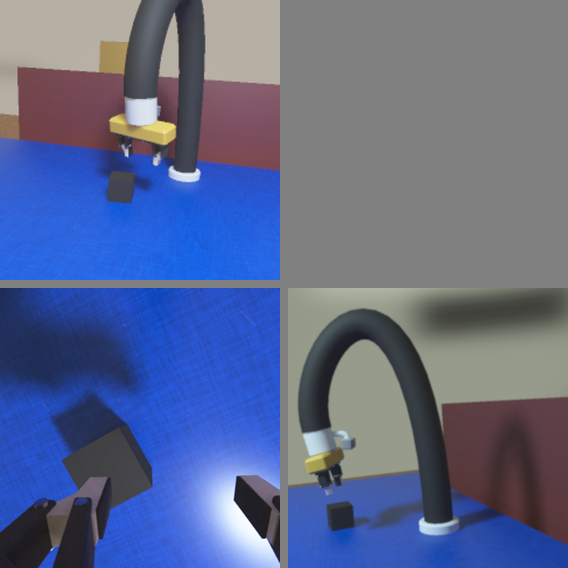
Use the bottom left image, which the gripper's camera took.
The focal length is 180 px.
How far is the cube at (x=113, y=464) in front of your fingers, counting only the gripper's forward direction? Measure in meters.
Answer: 0.048 m
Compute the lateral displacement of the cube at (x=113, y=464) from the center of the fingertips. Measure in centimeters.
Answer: 3.8 cm to the left
